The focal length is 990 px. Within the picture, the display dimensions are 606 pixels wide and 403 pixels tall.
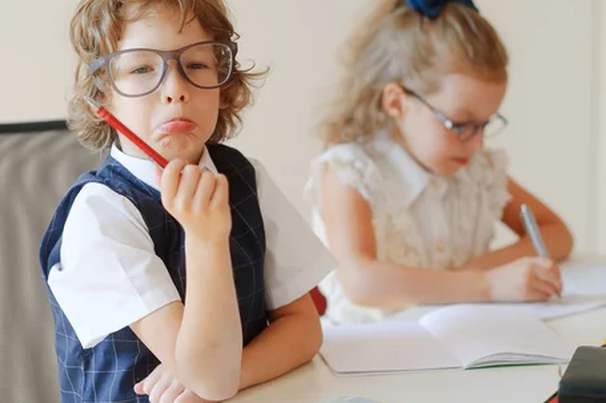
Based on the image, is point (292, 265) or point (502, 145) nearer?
point (292, 265)

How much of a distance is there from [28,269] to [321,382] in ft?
1.61

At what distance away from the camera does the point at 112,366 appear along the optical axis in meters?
1.17

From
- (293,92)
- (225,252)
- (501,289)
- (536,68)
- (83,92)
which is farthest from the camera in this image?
(536,68)

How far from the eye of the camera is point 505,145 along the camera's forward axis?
3498mm

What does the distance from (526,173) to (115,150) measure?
2509 mm

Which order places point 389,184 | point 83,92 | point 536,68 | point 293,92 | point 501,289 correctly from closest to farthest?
point 83,92, point 501,289, point 389,184, point 293,92, point 536,68

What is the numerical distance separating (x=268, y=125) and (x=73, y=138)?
4.58 feet

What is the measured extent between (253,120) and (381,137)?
849 mm

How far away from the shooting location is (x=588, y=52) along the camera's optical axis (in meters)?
3.51

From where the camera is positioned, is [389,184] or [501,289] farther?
[389,184]

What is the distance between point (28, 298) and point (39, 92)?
0.99m

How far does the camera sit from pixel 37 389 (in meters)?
1.43

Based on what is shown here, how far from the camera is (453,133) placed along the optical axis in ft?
6.41

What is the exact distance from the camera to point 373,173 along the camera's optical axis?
1.98 m

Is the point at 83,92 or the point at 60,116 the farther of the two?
the point at 60,116

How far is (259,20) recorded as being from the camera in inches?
110

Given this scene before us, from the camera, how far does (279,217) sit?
1341 mm

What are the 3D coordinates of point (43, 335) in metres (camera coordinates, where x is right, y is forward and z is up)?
(-0.38, 1.43, -0.20)

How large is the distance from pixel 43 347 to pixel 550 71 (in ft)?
8.14

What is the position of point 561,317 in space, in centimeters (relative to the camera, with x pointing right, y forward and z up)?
(41, 159, -18)

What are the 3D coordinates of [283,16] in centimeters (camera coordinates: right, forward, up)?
(-6, 284, 53)

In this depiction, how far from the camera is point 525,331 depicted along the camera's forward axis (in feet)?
4.63
